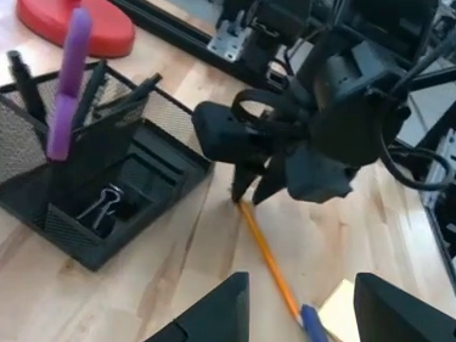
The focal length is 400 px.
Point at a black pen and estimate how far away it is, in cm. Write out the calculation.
Position in the image: (20, 72)
Endpoints: (11, 50), (41, 122)
Size in the image = √((41 - 11)² + (122 - 50)²) = 78 px
Actual size ≈ 4.5 cm
Distance = focal length · actual size / size in the image = 400 · 4.5 / 78 = 23.1 cm
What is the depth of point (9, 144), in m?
0.268
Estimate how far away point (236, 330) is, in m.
0.081
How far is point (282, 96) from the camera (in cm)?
35.7
